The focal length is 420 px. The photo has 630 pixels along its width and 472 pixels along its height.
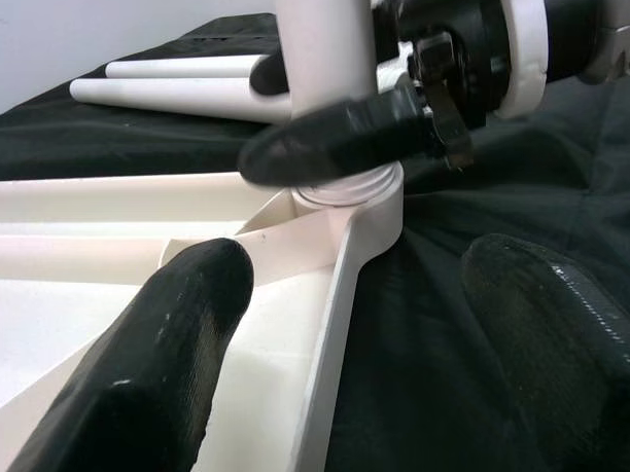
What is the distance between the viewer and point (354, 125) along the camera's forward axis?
0.480 feet

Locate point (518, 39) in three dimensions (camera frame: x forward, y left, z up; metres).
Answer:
(0.135, -0.067, 0.065)

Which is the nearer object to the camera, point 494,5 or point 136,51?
point 494,5

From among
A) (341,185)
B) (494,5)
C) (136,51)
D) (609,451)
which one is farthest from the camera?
(136,51)

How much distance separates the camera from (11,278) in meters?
0.254

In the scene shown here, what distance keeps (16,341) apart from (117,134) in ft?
0.710

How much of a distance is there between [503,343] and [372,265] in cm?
14.0

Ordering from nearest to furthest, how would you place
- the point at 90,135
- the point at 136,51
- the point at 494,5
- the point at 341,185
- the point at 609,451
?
1. the point at 609,451
2. the point at 494,5
3. the point at 341,185
4. the point at 90,135
5. the point at 136,51

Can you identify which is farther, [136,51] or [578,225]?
[136,51]

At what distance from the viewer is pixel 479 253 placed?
93 mm

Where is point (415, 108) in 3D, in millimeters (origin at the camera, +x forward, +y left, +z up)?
(145, -35, 45)

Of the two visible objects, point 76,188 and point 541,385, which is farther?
point 76,188

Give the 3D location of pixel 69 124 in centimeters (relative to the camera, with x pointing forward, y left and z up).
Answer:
(41.0, 24.0, 10.9)

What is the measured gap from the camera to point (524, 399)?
7.3cm

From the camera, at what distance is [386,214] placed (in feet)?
0.669

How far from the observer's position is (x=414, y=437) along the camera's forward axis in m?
0.148

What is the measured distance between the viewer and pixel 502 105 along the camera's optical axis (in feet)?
0.514

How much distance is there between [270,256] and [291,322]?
3.4 cm

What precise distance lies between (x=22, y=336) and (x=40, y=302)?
0.022m

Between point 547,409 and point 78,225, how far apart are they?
282mm

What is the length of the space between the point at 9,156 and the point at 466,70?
0.413 metres

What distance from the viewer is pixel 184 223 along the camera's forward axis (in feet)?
0.827

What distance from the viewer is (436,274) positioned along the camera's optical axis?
0.205m
